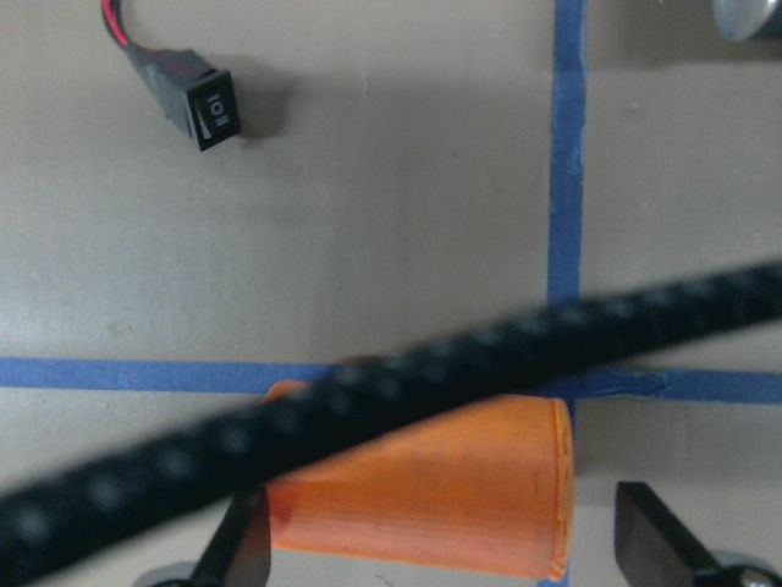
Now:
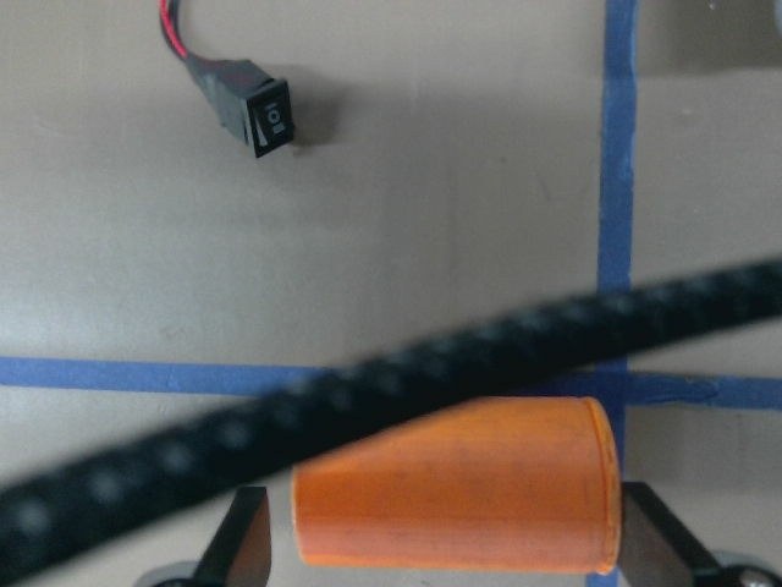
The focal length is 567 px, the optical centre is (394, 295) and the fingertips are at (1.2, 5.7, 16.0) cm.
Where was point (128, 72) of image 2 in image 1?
[68, 62]
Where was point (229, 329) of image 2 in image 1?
[178, 325]
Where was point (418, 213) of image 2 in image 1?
[369, 207]
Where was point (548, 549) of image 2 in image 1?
[496, 544]
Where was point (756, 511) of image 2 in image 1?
[705, 501]
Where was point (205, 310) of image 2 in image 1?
[154, 306]
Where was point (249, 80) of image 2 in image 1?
[191, 70]
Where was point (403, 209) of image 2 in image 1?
[354, 203]
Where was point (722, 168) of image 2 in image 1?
[671, 162]
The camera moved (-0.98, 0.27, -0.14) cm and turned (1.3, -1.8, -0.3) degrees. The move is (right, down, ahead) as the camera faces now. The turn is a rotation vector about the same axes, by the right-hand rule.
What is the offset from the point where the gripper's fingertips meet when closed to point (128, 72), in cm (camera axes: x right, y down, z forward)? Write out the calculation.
Same point in image 1: (68, 62)
Lens distortion: small
Corrected for the turn = (68, 62) rotated by (-1.3, 1.8, 0.3) degrees = (95, 79)
Parallax in x = 95 - 128 = -33 px
Pixels from centre = 95 - 394 = -299 px
Depth = (focal length * move right - pixels from centre * move ahead) / parallax = (567 * (-0.98) - (-299) * (-0.14)) / (-33) = (-555.66 - 41.86) / (-33) = -597.52 / (-33) = 18.1 cm
Right of the camera = (x - centre x) * depth / focal length = (128 - 394) * 18.1 / 567 = -8.5 cm
Down from the camera = (y - centre y) * depth / focal length = (72 - 295) * 18.1 / 567 = -7.1 cm
From the fingertips = (right, down, depth) - fingertips = (-8.5, -7.1, 18.1) - (1.2, 5.7, 16.0) = (-9.7, -12.8, 2.1) cm
Would closing now pinch that exact spot? no
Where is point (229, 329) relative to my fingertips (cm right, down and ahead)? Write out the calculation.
Same point in image 1: (178, 325)
Lens distortion: small
Corrected for the turn = (178, 325) rotated by (-1.3, 1.8, 0.3) degrees = (198, 336)
Parallax in x = 198 - 229 = -31 px
Pixels from centre = 198 - 394 = -196 px
Depth = (focal length * move right - pixels from centre * move ahead) / parallax = (567 * (-0.98) - (-196) * (-0.14)) / (-31) = (-555.66 - 27.44) / (-31) = -583.1 / (-31) = 18.8 cm
Right of the camera = (x - centre x) * depth / focal length = (229 - 394) * 18.8 / 567 = -5.5 cm
Down from the camera = (y - centre y) * depth / focal length = (329 - 295) * 18.8 / 567 = 1.1 cm
From the fingertips = (right, down, depth) - fingertips = (-5.5, 1.1, 18.8) - (1.2, 5.7, 16.0) = (-6.7, -4.6, 2.8) cm
Would closing now pinch that exact spot? no
